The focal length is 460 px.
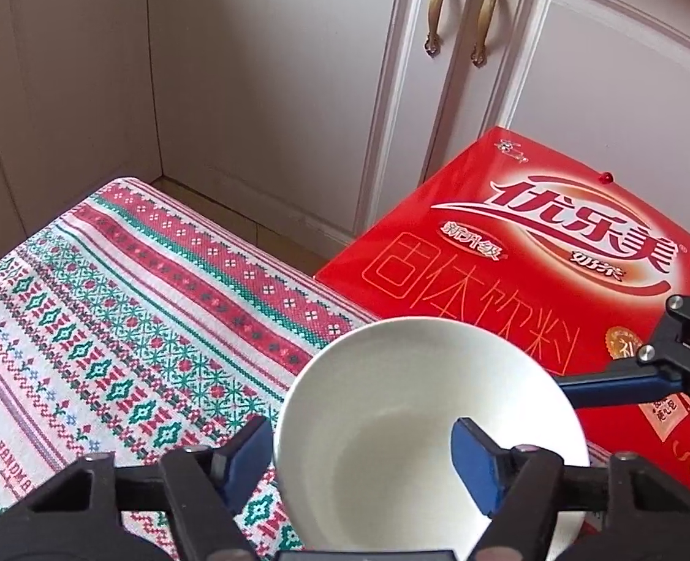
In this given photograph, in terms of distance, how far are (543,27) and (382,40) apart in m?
0.222

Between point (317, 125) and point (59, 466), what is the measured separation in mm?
669

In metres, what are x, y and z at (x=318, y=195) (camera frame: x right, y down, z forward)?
(-0.048, -0.155, 0.830)

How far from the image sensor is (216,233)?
28.1 centimetres

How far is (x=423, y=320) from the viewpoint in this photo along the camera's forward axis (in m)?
0.170

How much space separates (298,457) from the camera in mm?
140

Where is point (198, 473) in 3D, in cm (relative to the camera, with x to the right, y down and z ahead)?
(-3.1, 3.9, 8.5)

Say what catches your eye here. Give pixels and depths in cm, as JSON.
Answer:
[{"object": "table", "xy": [64, 336], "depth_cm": 21.5}]

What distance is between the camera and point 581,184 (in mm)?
412

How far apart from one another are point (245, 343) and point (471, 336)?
0.376ft

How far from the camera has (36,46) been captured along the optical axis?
0.590 metres

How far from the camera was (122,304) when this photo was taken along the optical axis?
0.767 ft

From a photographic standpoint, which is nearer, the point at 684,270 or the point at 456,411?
the point at 456,411

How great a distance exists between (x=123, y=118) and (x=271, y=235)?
42.6 centimetres

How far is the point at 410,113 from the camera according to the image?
2.053 ft

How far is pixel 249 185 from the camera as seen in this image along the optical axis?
92.1cm

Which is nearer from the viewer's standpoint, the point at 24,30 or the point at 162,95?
the point at 24,30

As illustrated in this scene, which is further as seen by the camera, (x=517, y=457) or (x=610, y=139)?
(x=610, y=139)
